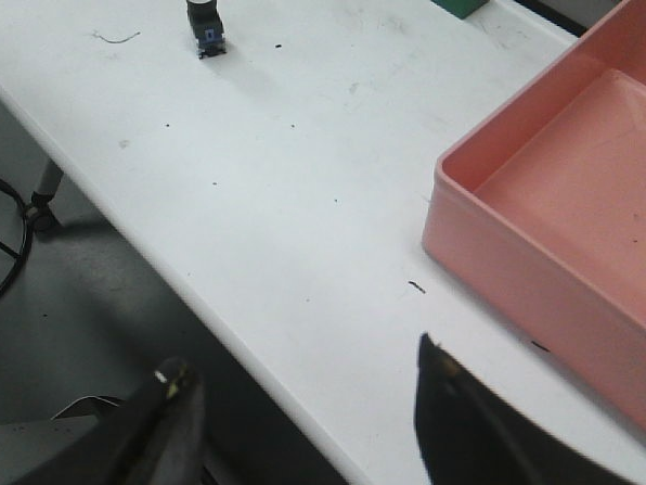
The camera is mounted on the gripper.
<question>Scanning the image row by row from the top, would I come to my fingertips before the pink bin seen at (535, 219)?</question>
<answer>No.</answer>
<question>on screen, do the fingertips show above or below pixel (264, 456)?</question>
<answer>In the frame, the fingertips are above pixel (264, 456).</answer>
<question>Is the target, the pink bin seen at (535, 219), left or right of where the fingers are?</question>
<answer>I'd say right.</answer>
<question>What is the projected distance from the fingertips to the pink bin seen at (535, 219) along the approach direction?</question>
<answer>That'd be 33.1 cm.</answer>
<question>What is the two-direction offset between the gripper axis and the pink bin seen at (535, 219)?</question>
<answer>Move the gripper 19.4 cm right and 6.4 cm down.</answer>
